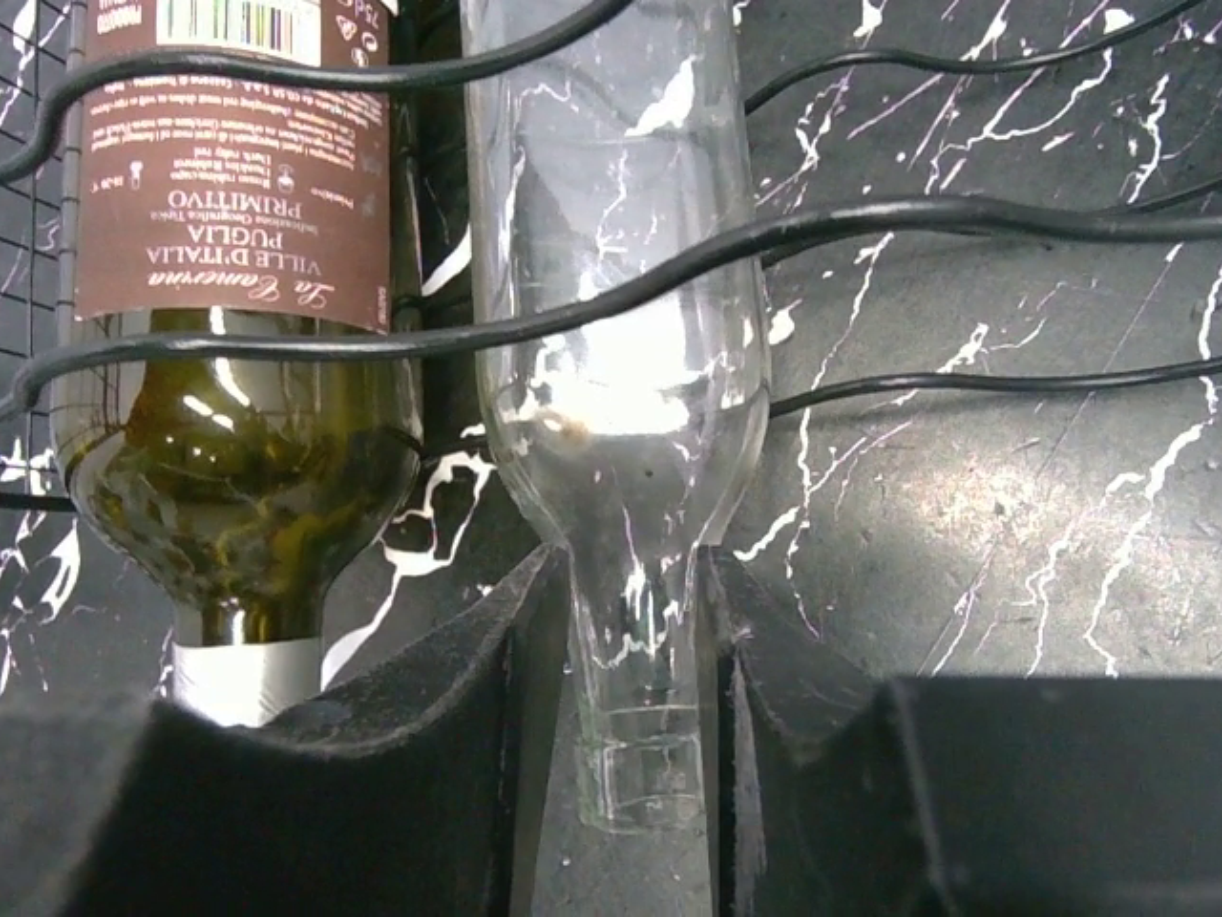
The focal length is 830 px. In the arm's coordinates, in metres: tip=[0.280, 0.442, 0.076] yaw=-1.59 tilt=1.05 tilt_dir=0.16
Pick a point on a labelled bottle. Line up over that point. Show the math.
Labelled bottle: at (239, 211)
Where the gripper would land: (627, 564)
Error right in the picture ≈ -0.073 m
Error up in the picture ≈ 0.069 m
Picture right, in the arm's axes = (cos(yaw), sin(yaw)) = (cos(-1.59), sin(-1.59)) = (-0.019, -1.000)
Picture up, in the arm's axes = (-sin(yaw), cos(yaw)) = (1.000, -0.019)
Move = error right · picture right + error up · picture up = -0.073 · (-0.019, -1.000) + 0.069 · (1.000, -0.019) = (0.070, 0.072) m
New position = tip + move = (0.280, 0.442) + (0.070, 0.072) = (0.350, 0.514) m
Distance to move = √(0.070² + 0.072²) = 0.100 m
Lined up before the move (within 0.02 m)? 0.100 ≥ 0.02, so no
